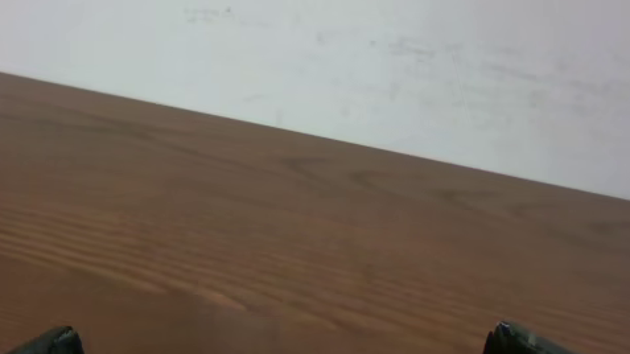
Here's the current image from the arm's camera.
Is pixel (48, 352) located more distant from the camera compared to pixel (400, 38)? (yes/no) Answer: No
The white wall at pixel (390, 48) closer than 27 centimeters to the lens? (yes/no) Answer: No
Depth estimate for pixel (71, 105), please. Answer: 55.8 centimeters
How far is pixel (71, 105) away from the white wall at pixel (390, 48)? Answer: 42.7 centimeters
What's the camera depth reading for pixel (511, 352)? Answer: 8.6 centimeters
Which one is farther, camera-wise: pixel (539, 1) or pixel (622, 192)? Answer: Pixel (622, 192)
Depth reading at pixel (24, 234)? Answer: 33.3 centimeters
